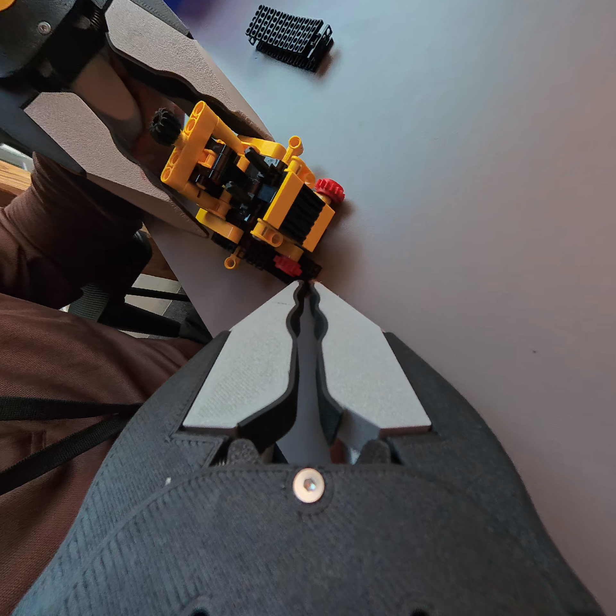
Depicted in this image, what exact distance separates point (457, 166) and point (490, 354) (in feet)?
0.293

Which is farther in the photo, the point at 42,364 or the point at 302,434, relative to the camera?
the point at 42,364

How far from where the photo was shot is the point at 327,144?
0.163 meters

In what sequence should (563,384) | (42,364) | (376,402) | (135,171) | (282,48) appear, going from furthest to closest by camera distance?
(42,364), (282,48), (135,171), (563,384), (376,402)

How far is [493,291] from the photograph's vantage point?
112 mm

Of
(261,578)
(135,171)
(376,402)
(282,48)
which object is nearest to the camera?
(261,578)

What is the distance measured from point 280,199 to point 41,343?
0.272 metres

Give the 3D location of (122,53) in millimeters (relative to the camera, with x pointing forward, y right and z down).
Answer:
(132, -95, -130)

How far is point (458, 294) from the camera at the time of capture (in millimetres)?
119

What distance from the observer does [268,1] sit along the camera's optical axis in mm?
204

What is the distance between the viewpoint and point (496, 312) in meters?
0.111

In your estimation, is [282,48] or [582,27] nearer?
[582,27]

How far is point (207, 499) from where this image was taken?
4.8 cm

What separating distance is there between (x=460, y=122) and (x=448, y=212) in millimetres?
45

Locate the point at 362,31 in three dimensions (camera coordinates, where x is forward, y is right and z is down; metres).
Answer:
(0.159, 0.033, -0.170)

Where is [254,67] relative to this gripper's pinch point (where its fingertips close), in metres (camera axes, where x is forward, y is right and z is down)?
(0.051, -0.042, -0.175)

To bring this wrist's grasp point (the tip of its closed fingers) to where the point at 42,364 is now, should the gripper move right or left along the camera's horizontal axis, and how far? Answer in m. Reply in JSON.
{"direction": "left", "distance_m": 0.232}

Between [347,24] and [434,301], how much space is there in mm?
186

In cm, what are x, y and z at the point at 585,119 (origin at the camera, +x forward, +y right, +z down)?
(10.4, 11.1, -7.5)

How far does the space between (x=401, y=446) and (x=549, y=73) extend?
0.164 m

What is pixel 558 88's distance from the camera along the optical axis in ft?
0.357

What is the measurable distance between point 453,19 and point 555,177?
0.102m

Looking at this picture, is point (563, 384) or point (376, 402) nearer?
point (376, 402)

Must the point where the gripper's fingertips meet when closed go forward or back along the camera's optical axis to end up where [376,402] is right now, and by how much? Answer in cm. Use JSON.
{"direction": "back", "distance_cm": 8.2}

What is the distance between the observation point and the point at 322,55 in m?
0.169

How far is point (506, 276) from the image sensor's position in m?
0.111

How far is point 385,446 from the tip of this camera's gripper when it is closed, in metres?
0.106
